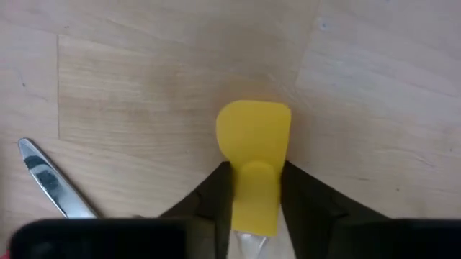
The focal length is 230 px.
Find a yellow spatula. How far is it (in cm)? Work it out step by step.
Location: (252, 121)
Endpoints: (241, 231), (255, 101)
Apparent span = sqrt((255 - 241)^2 + (231 - 101)^2) = 131 px
Actual span: about 5.7 cm
Distance from the camera = focal length * actual span / apparent span = 230 * 5.7 / 131 = 10.0 cm
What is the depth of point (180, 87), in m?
0.094
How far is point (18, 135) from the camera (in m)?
0.096
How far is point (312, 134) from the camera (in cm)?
10.3
